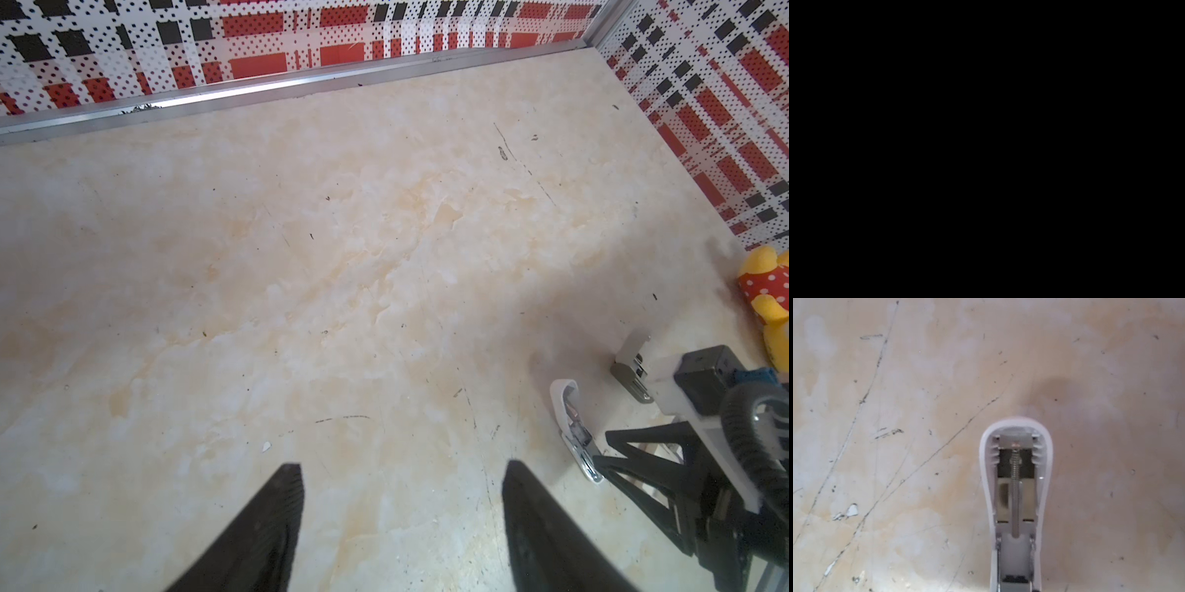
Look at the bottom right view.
The image puts the point at (x=854, y=588) at a depth of 138 mm.
The image puts the point at (x=963, y=474) at a depth of 137 mm.
The image puts the point at (x=1046, y=351) at a depth of 138 mm.
The image puts the point at (x=929, y=523) at a depth of 137 mm.
